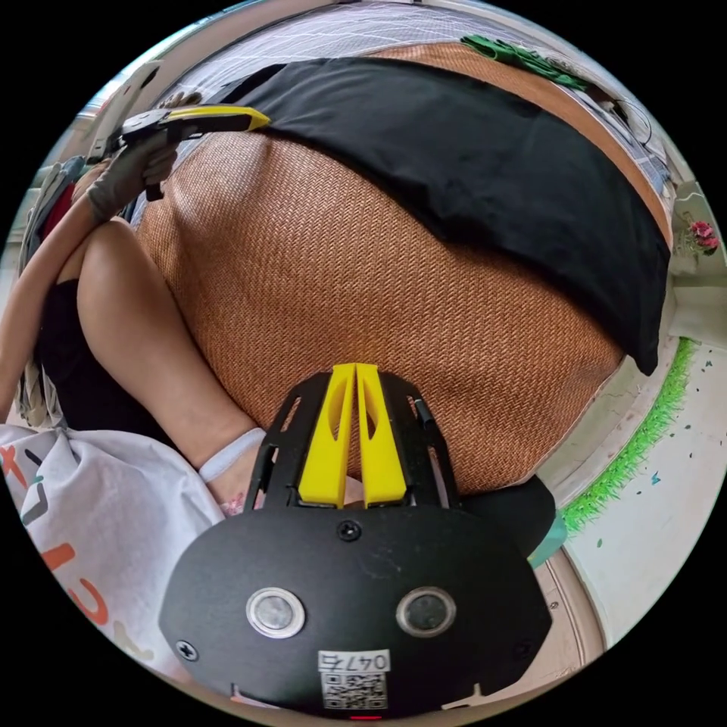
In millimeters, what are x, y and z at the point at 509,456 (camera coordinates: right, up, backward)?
(162, -95, -196)

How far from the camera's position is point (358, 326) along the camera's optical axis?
0.202 meters

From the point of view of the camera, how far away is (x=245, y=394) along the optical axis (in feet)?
0.750

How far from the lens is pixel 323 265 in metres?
0.193

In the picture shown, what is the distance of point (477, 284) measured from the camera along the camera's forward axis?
175 millimetres

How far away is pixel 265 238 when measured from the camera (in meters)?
0.196

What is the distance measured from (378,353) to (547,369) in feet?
0.596

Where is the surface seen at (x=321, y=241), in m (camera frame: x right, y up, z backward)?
(-0.045, 0.134, -0.190)

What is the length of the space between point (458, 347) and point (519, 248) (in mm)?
115

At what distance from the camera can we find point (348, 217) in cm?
18.3

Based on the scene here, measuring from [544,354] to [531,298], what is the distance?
2.32 inches

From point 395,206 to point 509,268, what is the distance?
130 millimetres

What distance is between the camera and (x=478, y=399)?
0.635 feet

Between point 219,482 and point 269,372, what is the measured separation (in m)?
0.133

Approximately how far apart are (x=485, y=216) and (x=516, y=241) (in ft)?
0.123

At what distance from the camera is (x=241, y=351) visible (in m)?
0.218

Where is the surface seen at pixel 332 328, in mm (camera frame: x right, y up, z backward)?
(-33, 43, -205)

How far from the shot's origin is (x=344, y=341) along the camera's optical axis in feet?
0.681
